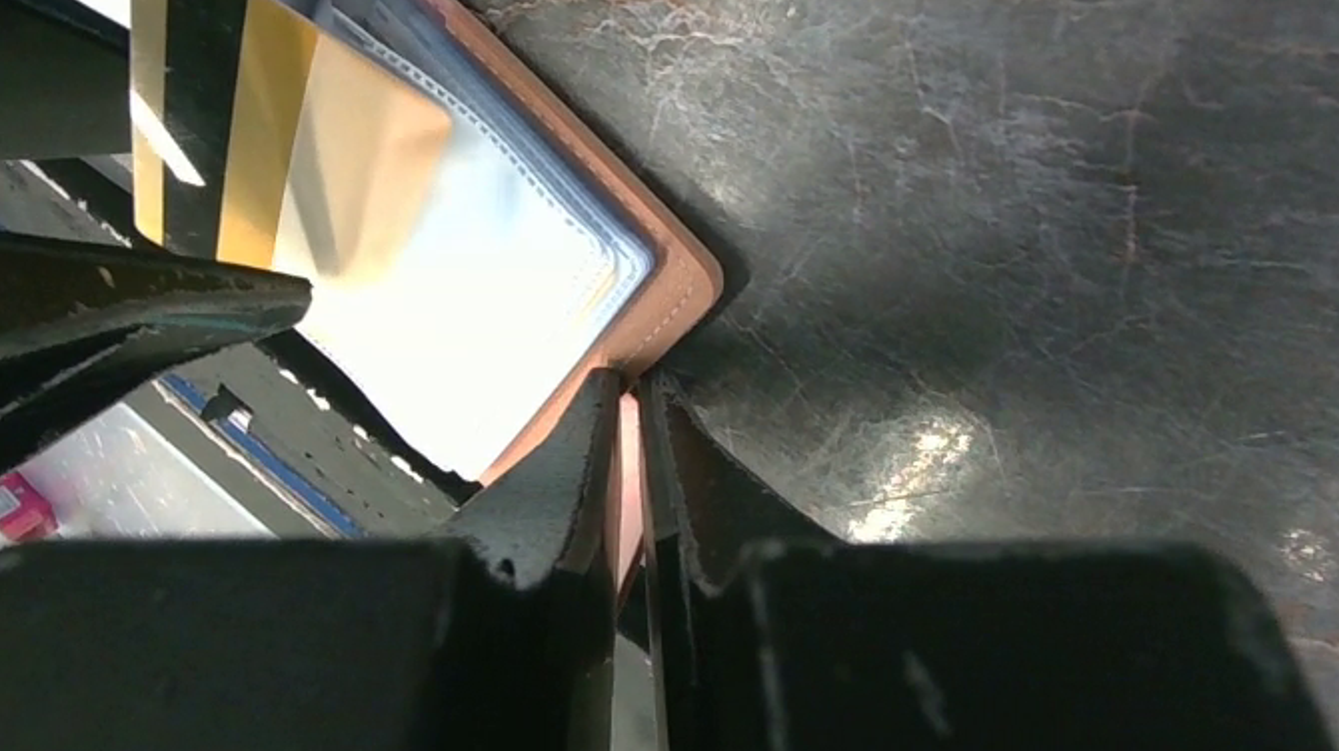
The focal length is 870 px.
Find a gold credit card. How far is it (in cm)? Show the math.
Pixel: (286, 140)
Endpoints: (130, 68), (407, 240)
Span in the image = sqrt((407 - 130)^2 + (240 - 68)^2) = 326 px
True span: about 5.6 cm
Depth = focal length * true span / span in the image = 870 * 5.6 / 326 = 14.9 cm
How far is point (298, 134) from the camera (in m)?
0.146
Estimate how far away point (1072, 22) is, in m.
0.084
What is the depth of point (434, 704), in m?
0.031
